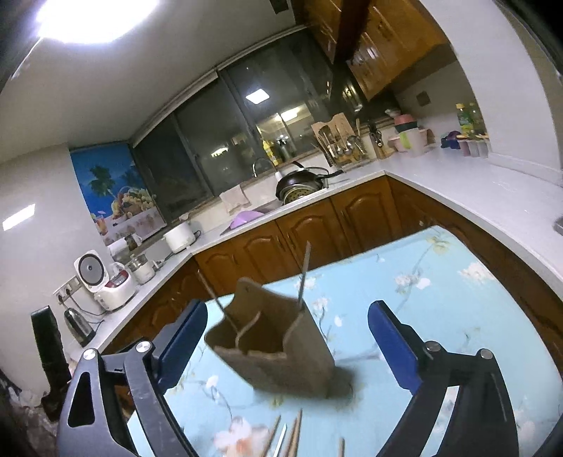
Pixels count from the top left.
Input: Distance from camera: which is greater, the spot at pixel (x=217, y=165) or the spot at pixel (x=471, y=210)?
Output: the spot at pixel (x=217, y=165)
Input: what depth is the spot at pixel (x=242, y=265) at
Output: 1.48 meters
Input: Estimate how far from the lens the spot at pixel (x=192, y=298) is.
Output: 1.36 meters
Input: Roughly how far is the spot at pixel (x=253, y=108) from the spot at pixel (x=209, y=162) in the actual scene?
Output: 0.68 meters
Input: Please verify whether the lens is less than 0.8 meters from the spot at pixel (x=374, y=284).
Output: yes
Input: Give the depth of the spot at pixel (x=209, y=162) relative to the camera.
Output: 1.94 meters
